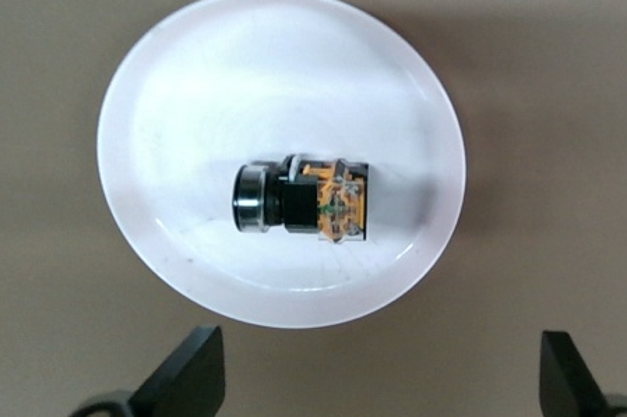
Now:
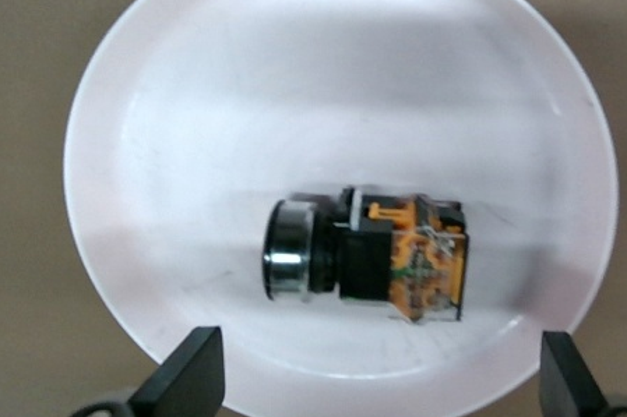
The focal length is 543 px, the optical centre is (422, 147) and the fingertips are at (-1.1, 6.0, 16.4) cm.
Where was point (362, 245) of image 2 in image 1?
[298, 191]
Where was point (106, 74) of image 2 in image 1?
[124, 86]
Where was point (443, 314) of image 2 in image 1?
[355, 236]
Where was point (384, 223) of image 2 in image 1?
[312, 177]
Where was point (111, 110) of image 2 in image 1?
[127, 110]
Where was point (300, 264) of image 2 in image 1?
[258, 206]
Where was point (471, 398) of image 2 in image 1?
[384, 298]
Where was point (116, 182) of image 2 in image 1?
[131, 158]
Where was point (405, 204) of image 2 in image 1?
[329, 165]
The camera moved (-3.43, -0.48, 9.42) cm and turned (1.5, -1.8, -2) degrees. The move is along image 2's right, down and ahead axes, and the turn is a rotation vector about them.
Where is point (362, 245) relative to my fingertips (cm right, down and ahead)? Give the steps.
Same point in image 1: (298, 191)
Lens distortion: small
Without the rotation = (298, 191) rotated by (-1.5, 1.8, 2) degrees = (314, 201)
Disparity in x = 314 - 362 = -48 px
Pixels from centre = 314 - 422 = -108 px
Depth = (focal length * move right - pixels from centre * move ahead) / disparity = (543 * (-3.43) - (-108) * 9.42) / (-48) = (-1862.49 - (-1017.36)) / (-48) = -845.13 / (-48) = 17.6 cm
Right of the camera = (x - centre x) * depth / focal length = (362 - 422) * 17.6 / 543 = -1.9 cm
Down from the camera = (y - centre y) * depth / focal length = (245 - 147) * 17.6 / 543 = 3.2 cm
Offset = (right, down, depth) - fingertips = (-1.9, 3.2, 17.6) - (-1.1, 6.0, 16.4) = (-0.8, -2.8, 1.2) cm
Between the fingers? no
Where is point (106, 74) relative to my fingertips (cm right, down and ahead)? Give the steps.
Same point in image 1: (124, 86)
Lens distortion: small
Without the rotation = (124, 86) rotated by (-1.5, 1.8, 2) degrees = (149, 91)
Disparity in x = 149 - 106 = 43 px
Pixels from centre = 149 - 422 = -273 px
Depth = (focal length * move right - pixels from centre * move ahead) / disparity = (543 * (-3.43) - (-273) * 9.42) / 43 = (-1862.49 - (-2571.66)) / 43 = 709.17 / 43 = 16.5 cm
Right of the camera = (x - centre x) * depth / focal length = (106 - 422) * 16.5 / 543 = -9.6 cm
Down from the camera = (y - centre y) * depth / focal length = (74 - 147) * 16.5 / 543 = -2.2 cm
Offset = (right, down, depth) - fingertips = (-9.6, -2.2, 16.5) - (-1.1, 6.0, 16.4) = (-8.5, -8.2, 0.1) cm
Between the fingers? no
